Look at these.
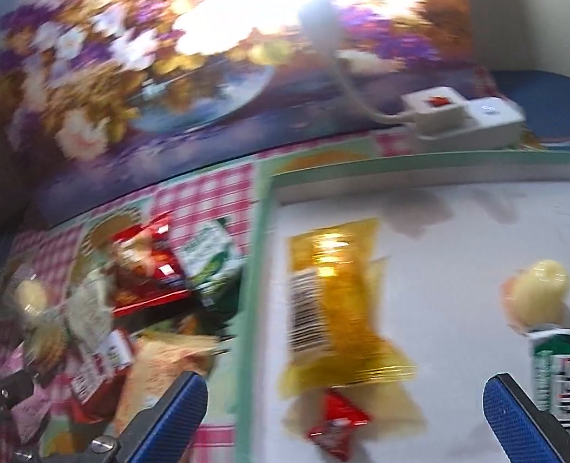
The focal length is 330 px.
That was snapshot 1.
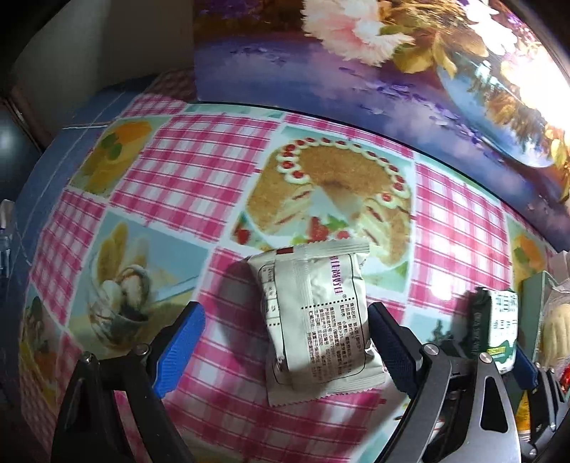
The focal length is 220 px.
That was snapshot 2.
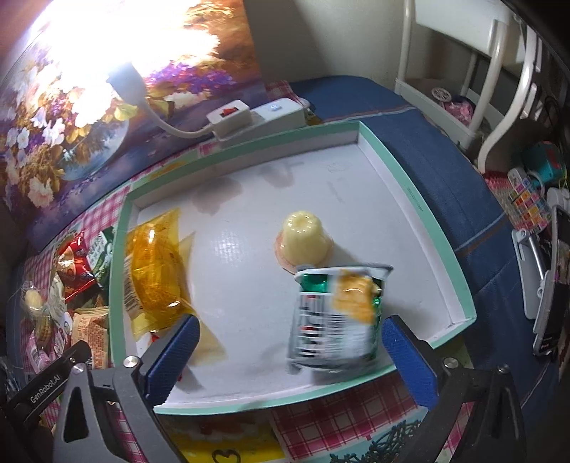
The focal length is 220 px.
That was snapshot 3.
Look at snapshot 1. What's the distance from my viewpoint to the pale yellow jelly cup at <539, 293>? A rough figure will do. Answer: I'd estimate 144 mm.
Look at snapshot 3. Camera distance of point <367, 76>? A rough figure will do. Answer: Depth: 345 mm.
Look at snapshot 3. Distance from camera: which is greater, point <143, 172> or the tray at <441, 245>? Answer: Point <143, 172> is further away.
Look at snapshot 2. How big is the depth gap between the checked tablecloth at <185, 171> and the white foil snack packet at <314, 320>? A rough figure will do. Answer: 58 mm, approximately.
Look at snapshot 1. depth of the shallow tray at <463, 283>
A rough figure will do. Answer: I'd say 194 mm.
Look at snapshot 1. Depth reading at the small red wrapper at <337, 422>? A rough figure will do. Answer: 148 mm or so.
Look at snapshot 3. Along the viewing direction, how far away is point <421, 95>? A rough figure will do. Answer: 291 mm.
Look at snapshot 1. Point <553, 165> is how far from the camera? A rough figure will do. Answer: It's 213 mm away.
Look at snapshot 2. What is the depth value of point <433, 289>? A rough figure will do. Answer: The camera is 119 mm from point <433, 289>.
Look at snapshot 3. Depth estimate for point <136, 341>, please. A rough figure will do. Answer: Depth: 160 mm.
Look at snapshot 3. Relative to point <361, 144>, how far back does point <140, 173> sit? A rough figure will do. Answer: It's 42 mm farther away.
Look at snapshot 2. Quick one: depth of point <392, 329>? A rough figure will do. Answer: Its depth is about 82 mm.
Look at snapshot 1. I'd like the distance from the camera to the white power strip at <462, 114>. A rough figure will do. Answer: Looks like 242 mm.
